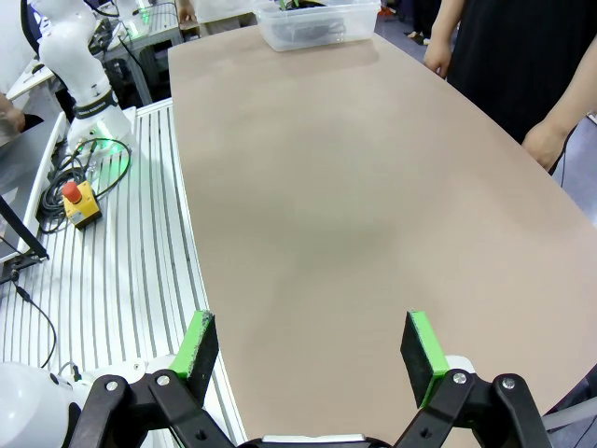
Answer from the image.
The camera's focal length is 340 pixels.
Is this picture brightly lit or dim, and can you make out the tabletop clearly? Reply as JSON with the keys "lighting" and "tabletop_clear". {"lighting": "bright", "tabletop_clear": true}
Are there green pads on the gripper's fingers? Yes, on both fingers.
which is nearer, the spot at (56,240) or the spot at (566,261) the spot at (566,261)
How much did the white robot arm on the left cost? The photo can't show what the robot arm cost.
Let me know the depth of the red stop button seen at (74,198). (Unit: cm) 61.9 cm
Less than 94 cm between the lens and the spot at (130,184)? yep
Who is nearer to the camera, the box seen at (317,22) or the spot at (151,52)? the box seen at (317,22)
